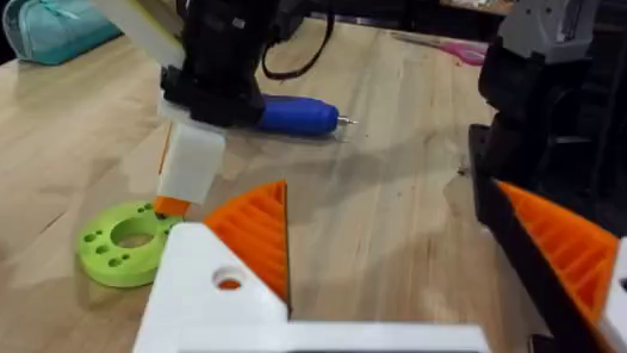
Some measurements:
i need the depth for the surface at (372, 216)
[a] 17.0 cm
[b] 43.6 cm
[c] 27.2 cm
b
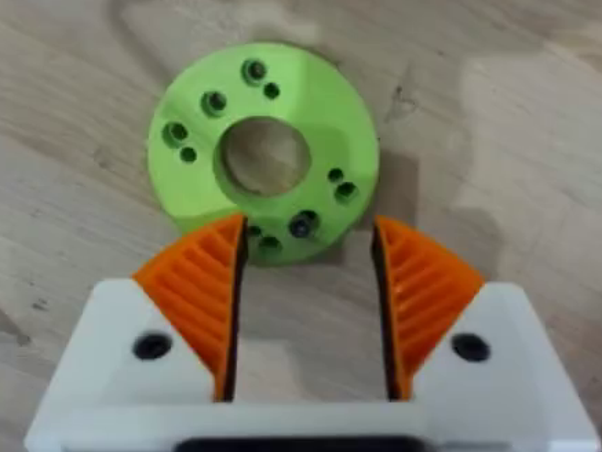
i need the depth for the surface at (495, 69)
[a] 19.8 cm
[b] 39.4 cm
a
